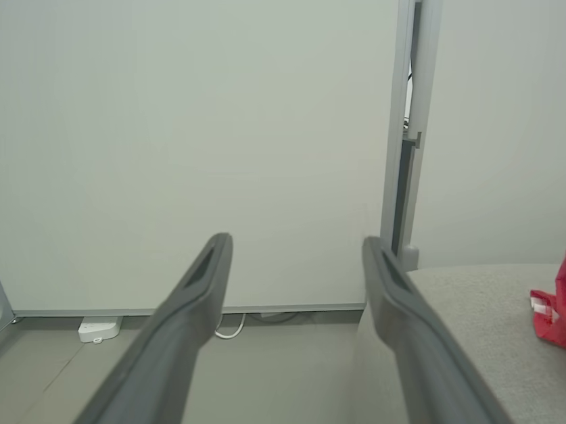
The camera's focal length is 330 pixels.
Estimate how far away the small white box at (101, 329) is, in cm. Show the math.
Real size ≈ 10.0 cm
Edges: (78, 330), (119, 329)
Size in the image = √((119 − 78)² + (330 − 329)²) = 41 px
Distance from the camera = focal length × real size ÷ size in the image = 330 × 10.0 ÷ 41 = 80.5 cm
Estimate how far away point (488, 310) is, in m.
0.369
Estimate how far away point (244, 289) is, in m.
0.817
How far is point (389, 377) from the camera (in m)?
0.353
